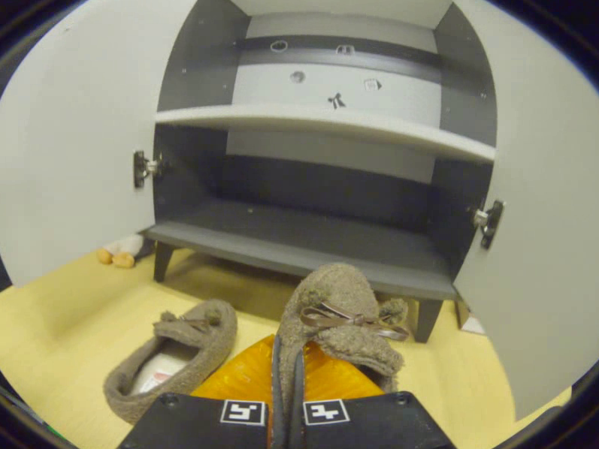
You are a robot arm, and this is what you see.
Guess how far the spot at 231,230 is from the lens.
approx. 35.2 cm
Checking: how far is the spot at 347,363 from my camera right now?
approx. 10.3 cm
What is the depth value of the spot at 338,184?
approx. 51.1 cm
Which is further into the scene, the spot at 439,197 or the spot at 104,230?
the spot at 439,197
